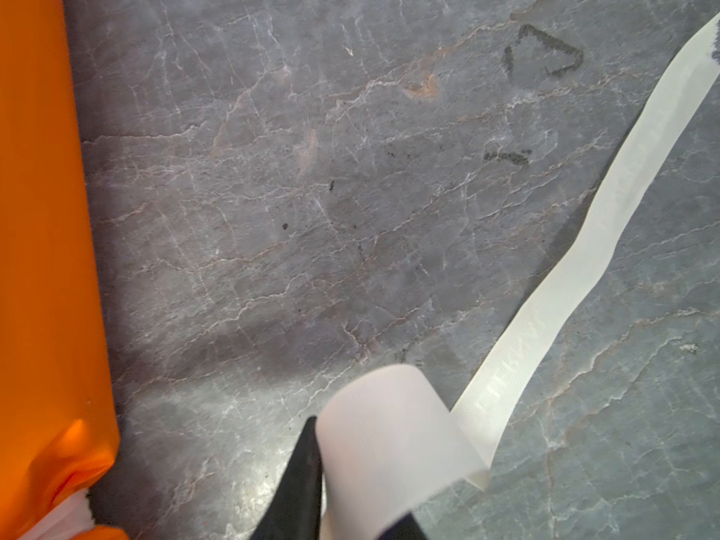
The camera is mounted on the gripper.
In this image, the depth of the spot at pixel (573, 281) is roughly eighteen centimetres.
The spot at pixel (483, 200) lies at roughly eighteen centimetres from the camera.
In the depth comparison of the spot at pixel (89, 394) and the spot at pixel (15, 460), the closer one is the spot at pixel (15, 460).
